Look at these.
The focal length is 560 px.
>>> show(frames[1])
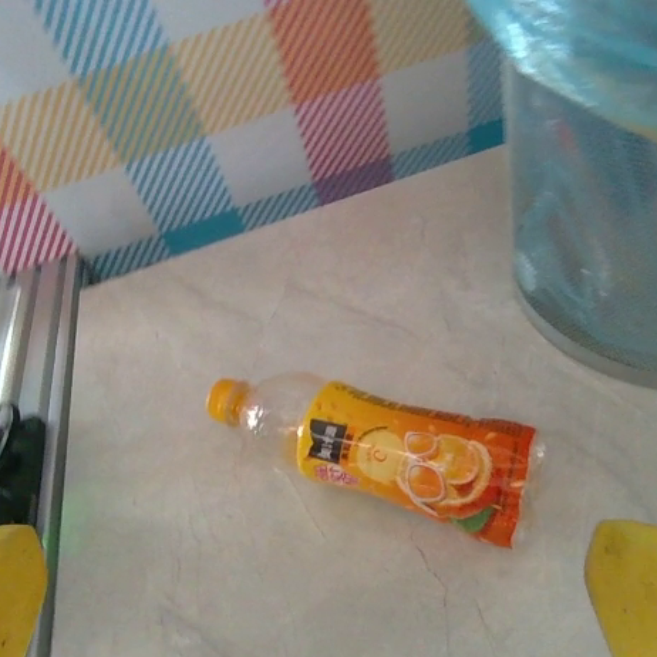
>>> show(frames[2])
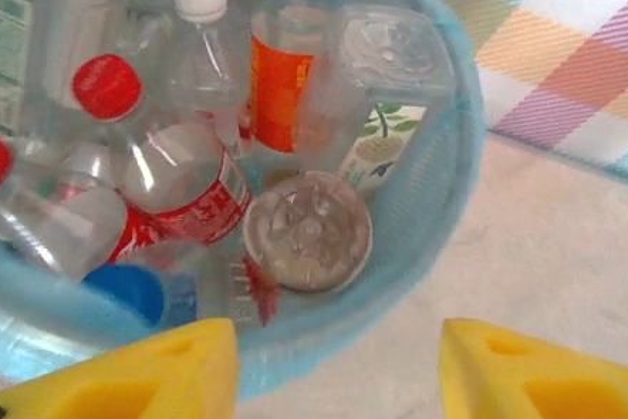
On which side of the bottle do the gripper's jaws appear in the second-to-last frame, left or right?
Left.
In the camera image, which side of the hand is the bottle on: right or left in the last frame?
Left.
